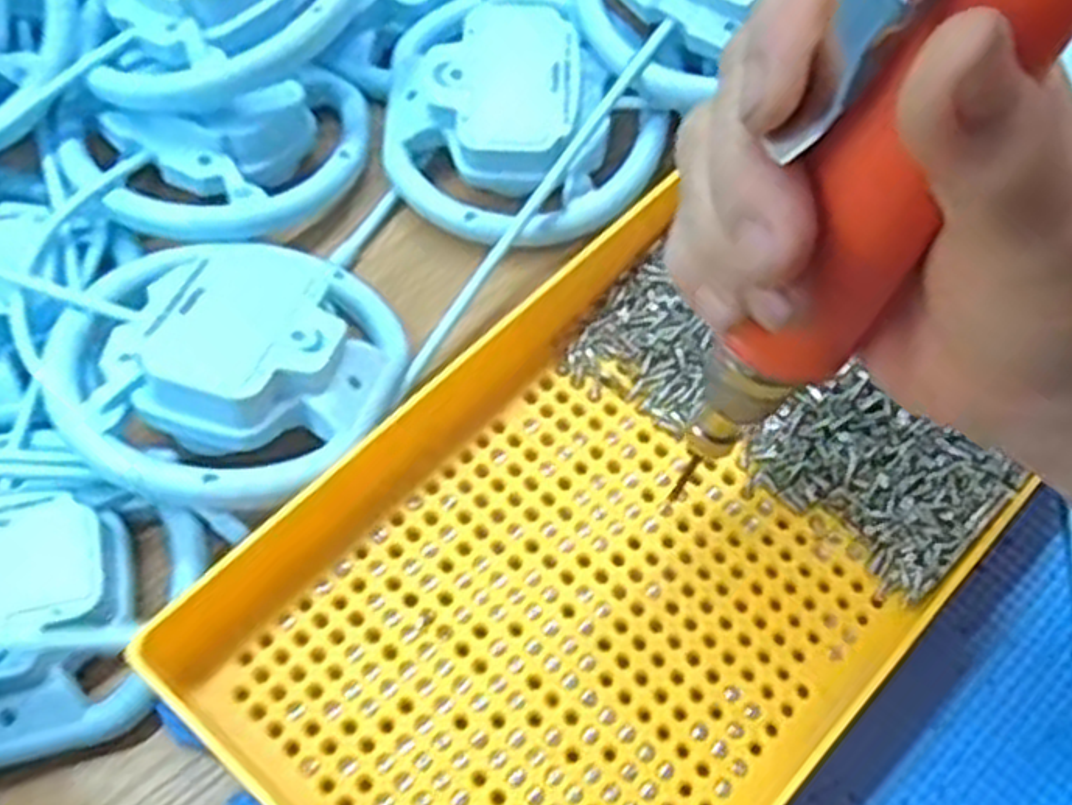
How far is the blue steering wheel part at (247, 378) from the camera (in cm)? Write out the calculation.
Endpoints: (36, 376), (400, 376)
Real size ≈ 10.9 cm
Size in pixels = 400 - 36 = 364 px
Focal length ≈ 1090 px
Distance = focal length × real size / size in pixels = 1090 × 10.9 / 364 = 32.6 cm
